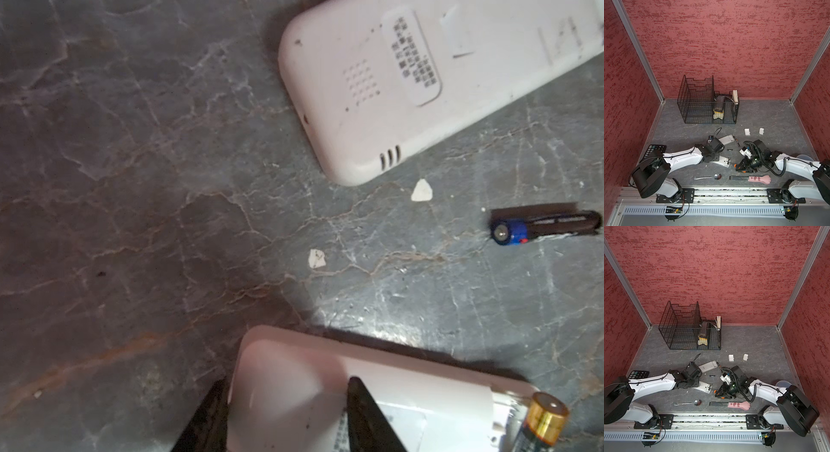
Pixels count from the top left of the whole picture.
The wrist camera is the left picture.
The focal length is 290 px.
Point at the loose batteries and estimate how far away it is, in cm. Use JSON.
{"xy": [543, 227], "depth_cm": 11.1}
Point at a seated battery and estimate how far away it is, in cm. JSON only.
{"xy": [538, 433], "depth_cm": 10.7}
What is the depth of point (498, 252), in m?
0.120
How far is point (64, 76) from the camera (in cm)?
9.4
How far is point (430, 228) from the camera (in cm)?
11.5
